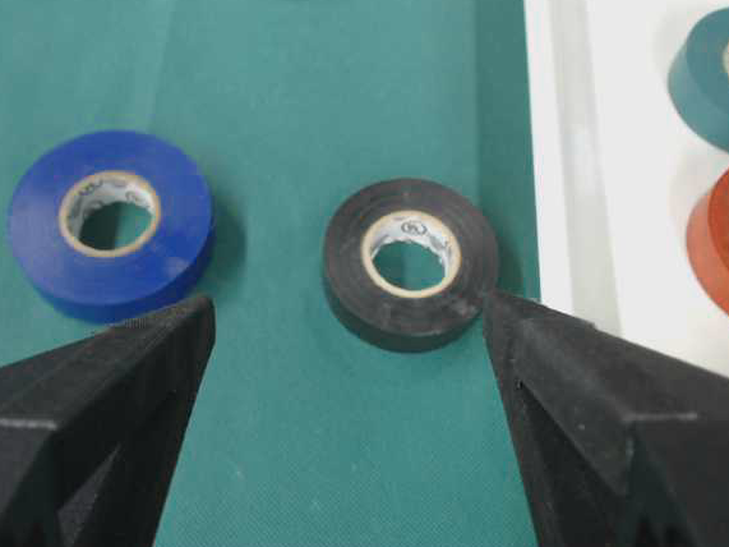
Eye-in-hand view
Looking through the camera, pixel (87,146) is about 316 mm away.
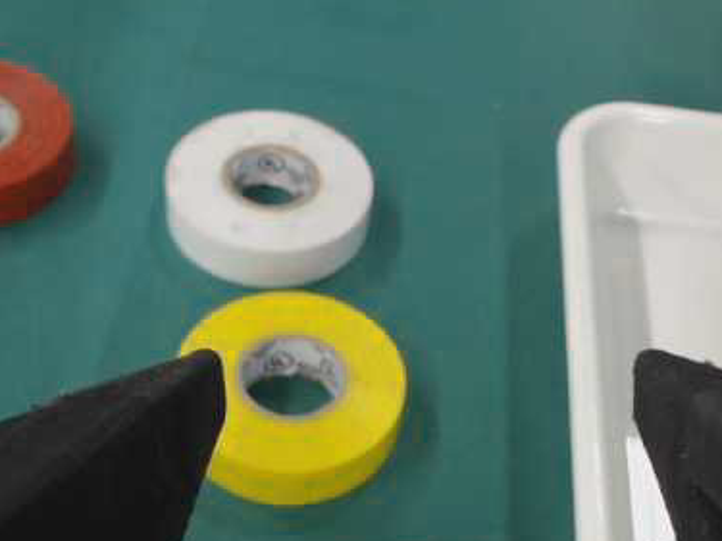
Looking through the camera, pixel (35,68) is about 512 mm away.
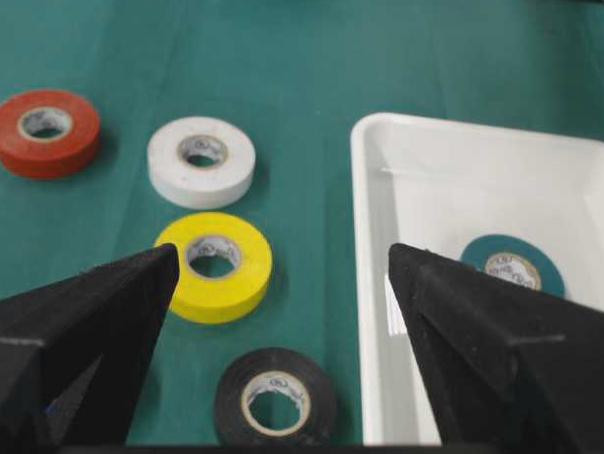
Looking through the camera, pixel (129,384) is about 125 mm away.
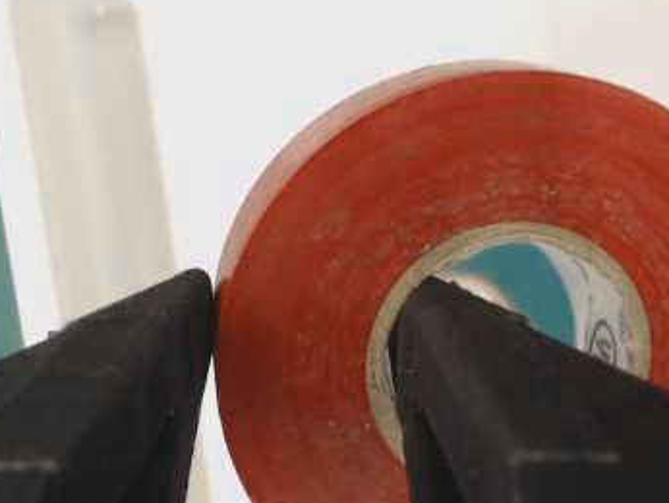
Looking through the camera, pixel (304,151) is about 151 mm away.
